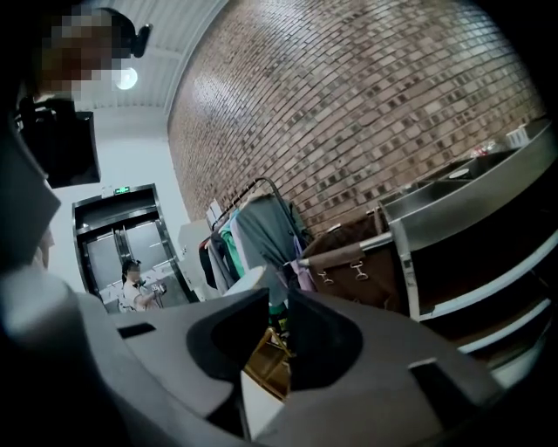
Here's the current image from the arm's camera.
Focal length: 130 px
Question: How far is point [323, 216] from point [200, 292] in centimeters? Return JSON.
Answer: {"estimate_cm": 280.7}

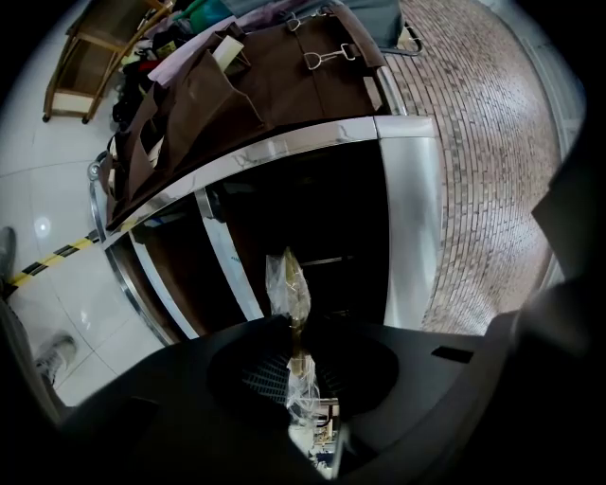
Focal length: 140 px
Question: How far is point [426, 227] from point [315, 119] in centimeters? Return JSON.
Answer: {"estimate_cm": 18.5}

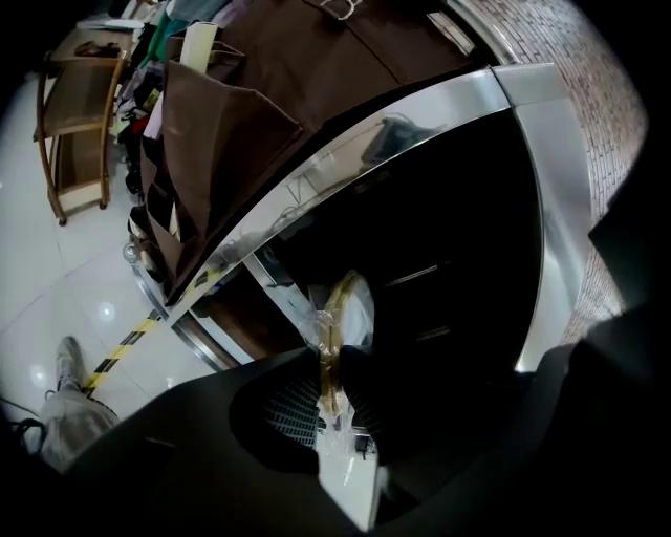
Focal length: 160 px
Question: How far is point [318, 124] from point [309, 176] in centimeters? Return JSON.
Answer: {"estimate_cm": 4.5}

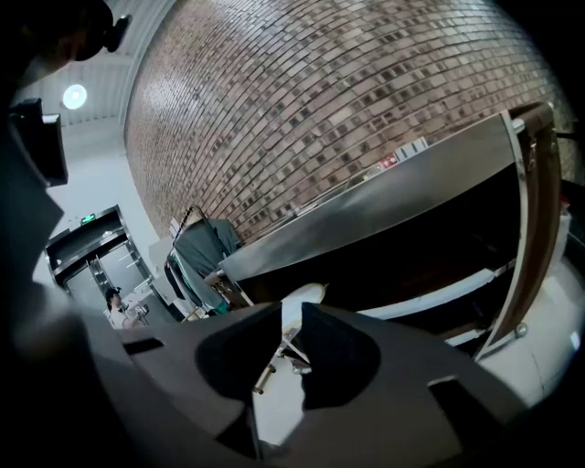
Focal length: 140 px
Question: How far is point [417, 198] from point [406, 195] in centimeters? Return JSON.
Answer: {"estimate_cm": 1.7}

